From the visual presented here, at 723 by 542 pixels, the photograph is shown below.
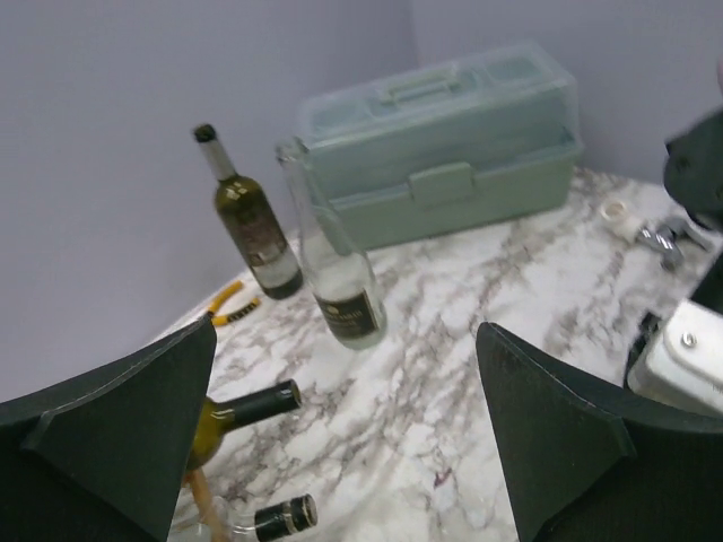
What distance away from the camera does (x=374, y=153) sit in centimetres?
64.3

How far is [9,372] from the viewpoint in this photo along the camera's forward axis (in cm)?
61.6

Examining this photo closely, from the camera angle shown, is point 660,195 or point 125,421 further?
point 660,195

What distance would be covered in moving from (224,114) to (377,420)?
20.40 inches

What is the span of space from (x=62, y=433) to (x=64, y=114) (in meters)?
0.62

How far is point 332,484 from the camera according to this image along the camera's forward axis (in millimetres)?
496

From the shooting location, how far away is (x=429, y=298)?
0.66 meters

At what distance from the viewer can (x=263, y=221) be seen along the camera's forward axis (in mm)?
635

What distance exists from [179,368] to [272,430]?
47.8 cm

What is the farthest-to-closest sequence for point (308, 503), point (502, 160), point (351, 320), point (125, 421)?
point (502, 160), point (351, 320), point (308, 503), point (125, 421)

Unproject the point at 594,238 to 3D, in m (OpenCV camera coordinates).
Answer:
(0.344, -0.057, 0.660)

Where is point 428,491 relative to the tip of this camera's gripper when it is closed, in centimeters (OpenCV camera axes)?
(7.4, 20.9, 31.6)

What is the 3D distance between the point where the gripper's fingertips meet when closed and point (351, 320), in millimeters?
420

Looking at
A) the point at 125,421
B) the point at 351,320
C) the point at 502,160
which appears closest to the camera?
the point at 125,421

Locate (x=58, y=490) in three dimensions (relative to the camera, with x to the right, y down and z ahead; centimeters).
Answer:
(-5.2, 3.6, 7.4)

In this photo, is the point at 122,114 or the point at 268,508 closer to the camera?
the point at 268,508

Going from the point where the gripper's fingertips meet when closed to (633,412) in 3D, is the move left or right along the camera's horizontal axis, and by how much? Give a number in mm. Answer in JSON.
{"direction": "right", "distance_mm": 52}

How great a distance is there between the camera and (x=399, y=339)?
0.62 meters

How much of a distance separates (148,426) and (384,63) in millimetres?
911

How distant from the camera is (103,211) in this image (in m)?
0.63

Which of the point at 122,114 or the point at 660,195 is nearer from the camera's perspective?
the point at 122,114

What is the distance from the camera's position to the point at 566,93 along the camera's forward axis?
59.2cm

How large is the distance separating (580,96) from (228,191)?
60.3 centimetres

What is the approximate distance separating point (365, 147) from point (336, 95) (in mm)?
161

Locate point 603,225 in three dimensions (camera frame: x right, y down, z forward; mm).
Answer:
(367, -79, 676)

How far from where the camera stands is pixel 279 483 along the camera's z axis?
51.1 centimetres

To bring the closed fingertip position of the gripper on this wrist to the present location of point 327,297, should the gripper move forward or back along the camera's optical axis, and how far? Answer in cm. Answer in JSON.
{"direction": "forward", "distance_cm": 39.5}
